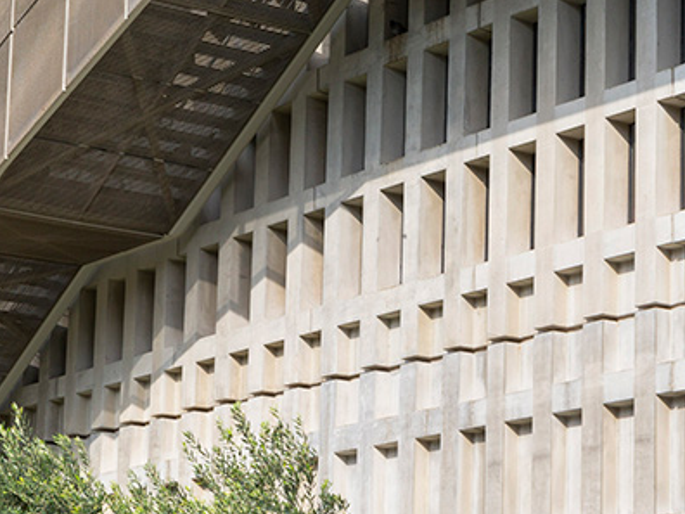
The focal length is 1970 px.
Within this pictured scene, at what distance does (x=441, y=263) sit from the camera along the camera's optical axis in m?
19.1

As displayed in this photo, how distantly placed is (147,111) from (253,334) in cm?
261

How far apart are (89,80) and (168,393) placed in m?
4.17

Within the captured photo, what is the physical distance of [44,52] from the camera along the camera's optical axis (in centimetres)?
1862

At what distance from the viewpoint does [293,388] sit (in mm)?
19931

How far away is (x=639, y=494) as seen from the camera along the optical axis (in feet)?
53.8

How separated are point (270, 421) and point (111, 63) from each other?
4050mm

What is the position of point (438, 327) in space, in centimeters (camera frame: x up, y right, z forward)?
(-67, 91, 1869)

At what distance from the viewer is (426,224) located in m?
19.0

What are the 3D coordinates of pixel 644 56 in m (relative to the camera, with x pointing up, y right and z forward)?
(1.77, 2.66, 17.39)

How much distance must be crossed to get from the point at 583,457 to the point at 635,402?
694 millimetres

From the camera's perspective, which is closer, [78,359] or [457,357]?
[457,357]

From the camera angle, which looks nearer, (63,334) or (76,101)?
(76,101)

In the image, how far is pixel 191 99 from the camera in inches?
803

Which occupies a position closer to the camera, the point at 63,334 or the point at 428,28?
the point at 428,28

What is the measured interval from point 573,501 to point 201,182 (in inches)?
253

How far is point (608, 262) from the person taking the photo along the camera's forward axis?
678 inches

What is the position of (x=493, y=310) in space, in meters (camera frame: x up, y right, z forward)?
(-0.49, 1.39, 18.04)

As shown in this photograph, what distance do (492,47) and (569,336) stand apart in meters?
3.17

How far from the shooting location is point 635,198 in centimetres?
1721

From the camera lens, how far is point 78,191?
2057cm
